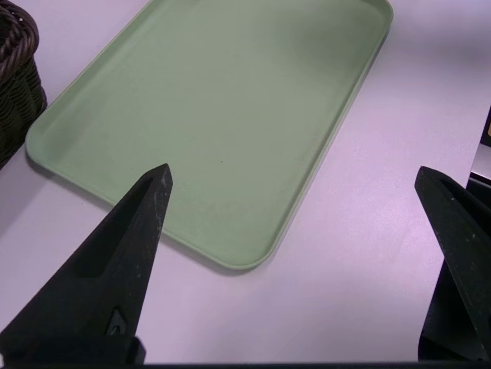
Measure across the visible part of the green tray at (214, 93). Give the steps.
True span ≈ 27.3 cm
Edges: (117, 36), (328, 145)
Span in pixels = √((328 - 117)² + (145 - 36)²) = 237 px
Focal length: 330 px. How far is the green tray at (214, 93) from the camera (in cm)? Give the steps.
Distance = focal length · true span / span in pixels = 330 · 27.3 / 237 = 38.0 cm
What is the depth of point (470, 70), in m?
0.391
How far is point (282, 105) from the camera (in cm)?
36.2
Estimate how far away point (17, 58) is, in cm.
25.0
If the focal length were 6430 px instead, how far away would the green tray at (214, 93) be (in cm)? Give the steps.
Distance = focal length · true span / span in pixels = 6430 · 27.3 / 237 = 740.7 cm
